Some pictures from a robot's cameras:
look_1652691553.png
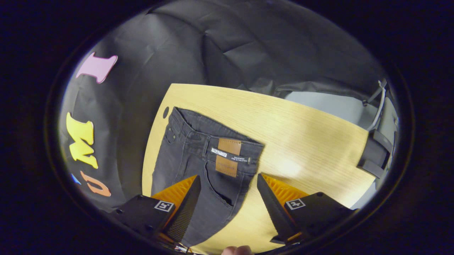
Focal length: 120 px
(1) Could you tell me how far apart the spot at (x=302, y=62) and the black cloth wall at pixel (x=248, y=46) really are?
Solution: Approx. 36.1 centimeters.
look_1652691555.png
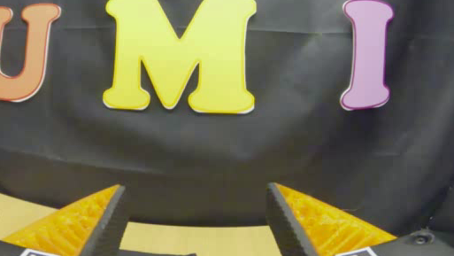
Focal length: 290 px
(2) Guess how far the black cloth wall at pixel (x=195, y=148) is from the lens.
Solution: Approx. 62.6 centimeters.
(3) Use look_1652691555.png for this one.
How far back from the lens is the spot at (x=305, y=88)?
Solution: Approx. 62.4 centimeters.
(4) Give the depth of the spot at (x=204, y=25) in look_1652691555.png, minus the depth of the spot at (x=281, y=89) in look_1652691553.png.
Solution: -25.5 centimeters.
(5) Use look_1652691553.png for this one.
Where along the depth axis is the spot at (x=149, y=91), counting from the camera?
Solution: Approx. 43.7 centimeters.
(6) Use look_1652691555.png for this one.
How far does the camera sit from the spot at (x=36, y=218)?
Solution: Approx. 58.3 centimeters.
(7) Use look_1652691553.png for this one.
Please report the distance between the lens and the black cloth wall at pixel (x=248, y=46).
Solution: Approx. 49.3 centimeters.
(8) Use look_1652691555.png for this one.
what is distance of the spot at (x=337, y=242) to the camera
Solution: Approx. 9.4 centimeters.
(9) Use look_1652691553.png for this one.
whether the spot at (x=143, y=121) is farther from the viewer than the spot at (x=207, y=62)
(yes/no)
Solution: No.
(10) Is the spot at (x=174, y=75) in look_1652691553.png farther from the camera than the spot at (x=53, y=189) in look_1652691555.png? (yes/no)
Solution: No.
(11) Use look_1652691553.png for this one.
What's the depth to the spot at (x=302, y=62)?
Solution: Approx. 47.1 centimeters.
